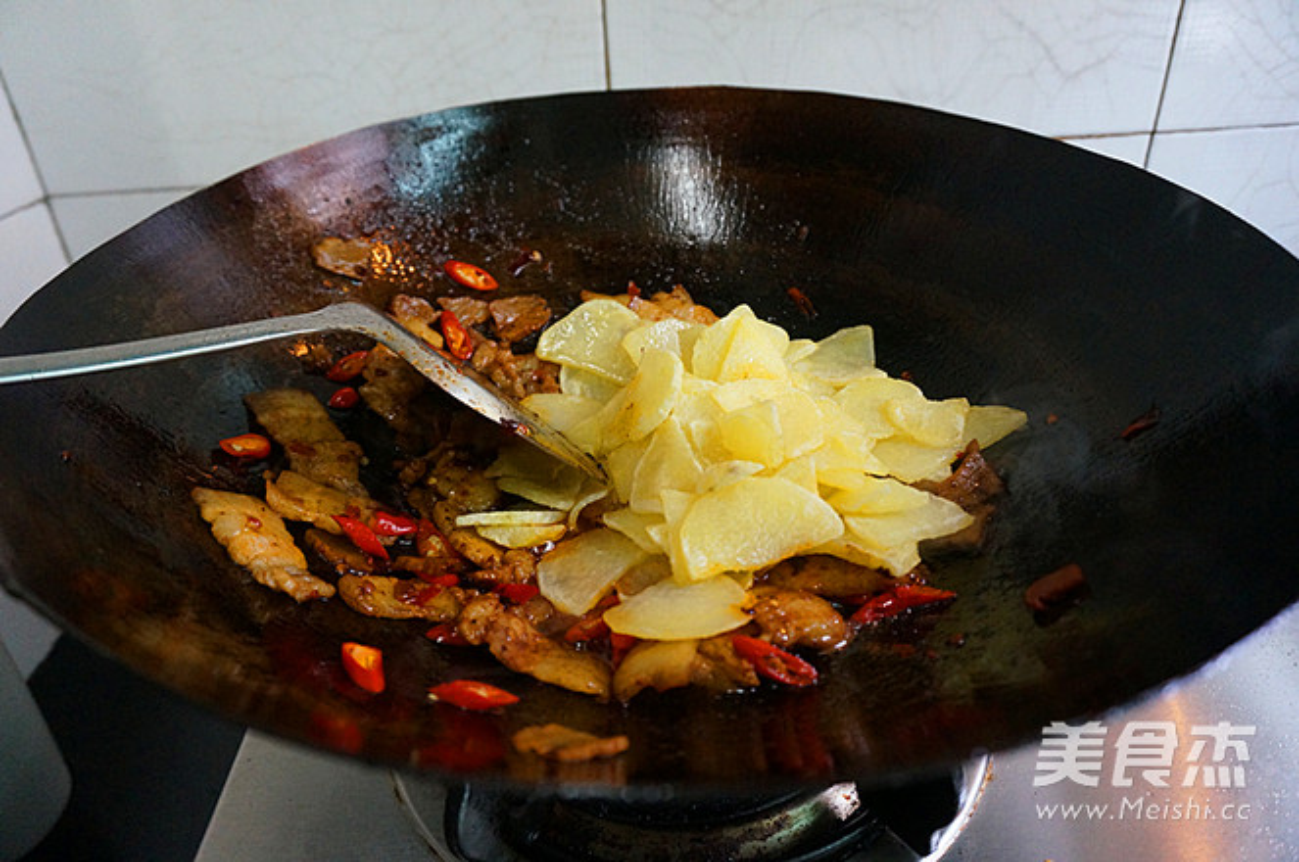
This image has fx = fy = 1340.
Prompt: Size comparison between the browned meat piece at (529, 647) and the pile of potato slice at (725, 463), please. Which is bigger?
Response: Looks like the pile of potato slice.

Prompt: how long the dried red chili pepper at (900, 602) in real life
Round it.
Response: I'd say 0.03 m.

